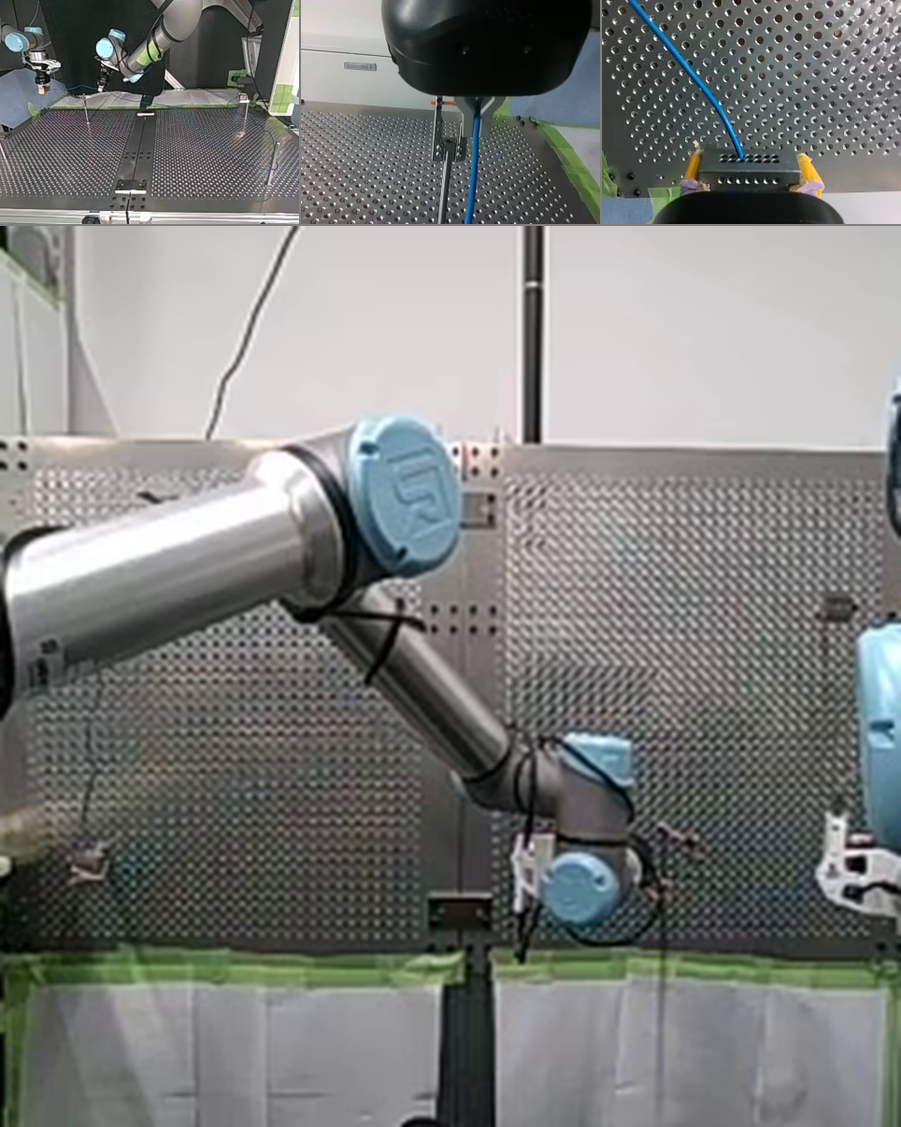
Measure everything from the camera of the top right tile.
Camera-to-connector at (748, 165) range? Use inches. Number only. 4.5
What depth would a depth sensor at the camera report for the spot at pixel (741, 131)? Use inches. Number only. 14.0
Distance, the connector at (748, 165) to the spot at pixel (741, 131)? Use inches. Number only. 9.5
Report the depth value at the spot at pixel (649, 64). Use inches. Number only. 12.5
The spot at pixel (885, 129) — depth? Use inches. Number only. 13.5
